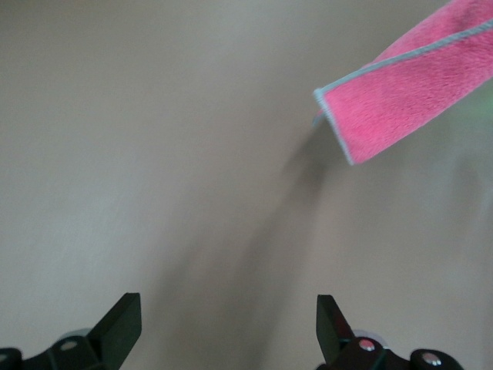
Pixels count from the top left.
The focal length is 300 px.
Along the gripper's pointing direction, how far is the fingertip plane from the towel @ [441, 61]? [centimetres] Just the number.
11.4
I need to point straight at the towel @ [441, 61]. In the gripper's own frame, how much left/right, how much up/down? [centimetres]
18.1 to the right and 16.6 up
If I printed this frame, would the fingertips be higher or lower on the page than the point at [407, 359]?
higher
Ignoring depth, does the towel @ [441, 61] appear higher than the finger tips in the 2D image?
yes
